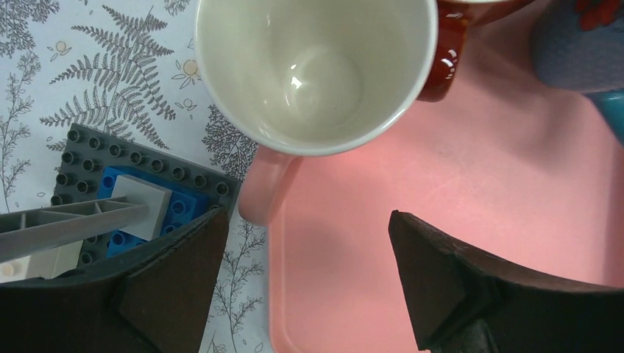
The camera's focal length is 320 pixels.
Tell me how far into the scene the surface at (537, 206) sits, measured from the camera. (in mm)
198 mm.
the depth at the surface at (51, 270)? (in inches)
8.2 in.
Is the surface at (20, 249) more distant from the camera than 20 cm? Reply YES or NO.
NO.
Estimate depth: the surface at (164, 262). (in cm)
8.6 cm.
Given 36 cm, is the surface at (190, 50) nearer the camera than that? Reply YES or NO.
YES.
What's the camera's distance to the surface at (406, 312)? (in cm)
21.2 cm.
